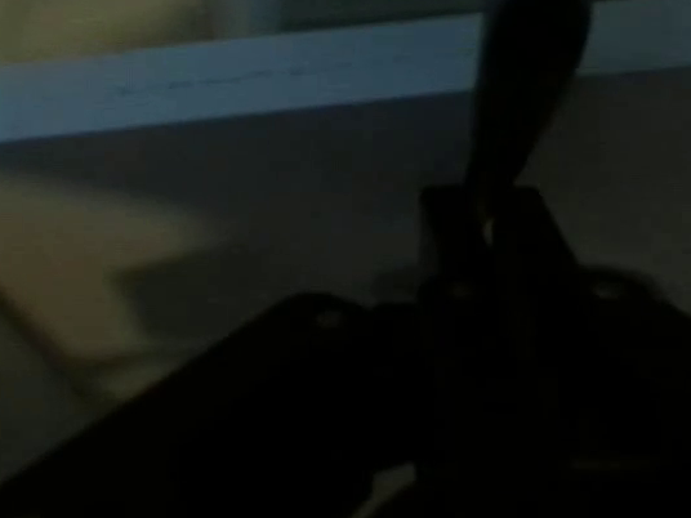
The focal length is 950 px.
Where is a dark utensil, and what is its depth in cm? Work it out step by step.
Position in the image: (535, 22)
Opposite edges: (476, 82), (561, 99)
Size in pixels = sqrt((561 - 476)**2 + (99 - 82)**2) = 87 px
Physical size ~ 1.1 cm
Distance from the camera = focal length * physical size / size in pixels = 950 * 1.1 / 87 = 12.0 cm
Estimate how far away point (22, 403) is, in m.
0.21
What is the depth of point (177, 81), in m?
0.14
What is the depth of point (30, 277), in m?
0.18
